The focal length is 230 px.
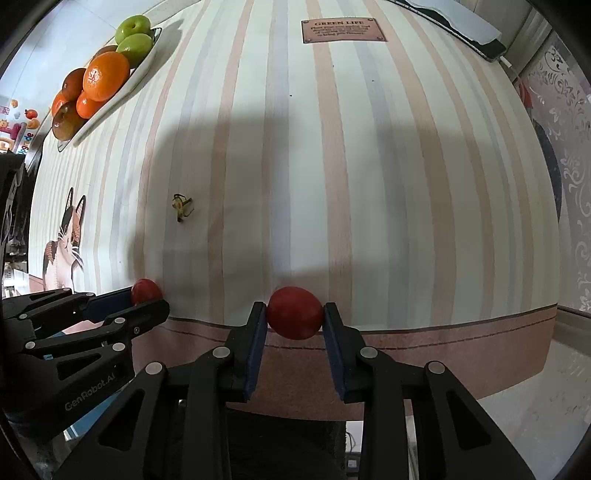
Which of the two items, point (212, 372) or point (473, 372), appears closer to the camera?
point (212, 372)

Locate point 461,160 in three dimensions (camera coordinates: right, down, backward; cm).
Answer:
(11.0, -6.0, -11.1)

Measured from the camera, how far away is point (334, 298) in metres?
0.13

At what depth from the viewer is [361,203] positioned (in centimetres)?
12.5

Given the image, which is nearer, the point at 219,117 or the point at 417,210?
the point at 417,210

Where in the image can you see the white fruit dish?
(142, 72)

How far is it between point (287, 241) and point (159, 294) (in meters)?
0.11

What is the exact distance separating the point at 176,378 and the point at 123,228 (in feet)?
0.53

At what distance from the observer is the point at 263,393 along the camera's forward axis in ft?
0.47

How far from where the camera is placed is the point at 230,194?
0.14m

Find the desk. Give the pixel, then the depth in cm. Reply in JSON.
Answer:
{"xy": [369, 185], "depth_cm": 12.5}

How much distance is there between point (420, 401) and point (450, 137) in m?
0.15

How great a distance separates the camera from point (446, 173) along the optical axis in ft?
0.37

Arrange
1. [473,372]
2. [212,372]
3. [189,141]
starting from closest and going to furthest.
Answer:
[212,372] < [473,372] < [189,141]

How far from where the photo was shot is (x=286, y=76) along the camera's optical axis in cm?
13.7

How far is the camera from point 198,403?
0.165 ft

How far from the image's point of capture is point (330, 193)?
0.13 m

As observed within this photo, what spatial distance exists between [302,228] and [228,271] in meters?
0.05

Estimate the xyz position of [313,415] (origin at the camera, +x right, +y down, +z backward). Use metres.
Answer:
(0.014, 0.119, -0.134)
